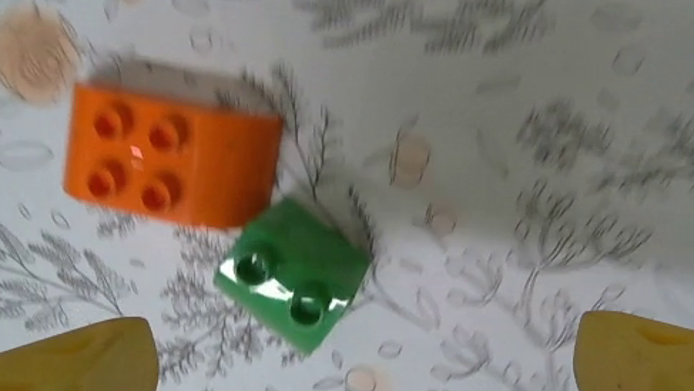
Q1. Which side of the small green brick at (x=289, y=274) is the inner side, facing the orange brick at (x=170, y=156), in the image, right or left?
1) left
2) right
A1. 1

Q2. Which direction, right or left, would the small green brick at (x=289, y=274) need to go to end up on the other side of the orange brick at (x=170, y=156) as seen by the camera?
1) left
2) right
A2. 1

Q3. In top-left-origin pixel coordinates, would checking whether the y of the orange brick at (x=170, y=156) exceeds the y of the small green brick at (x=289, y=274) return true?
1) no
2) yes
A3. 1

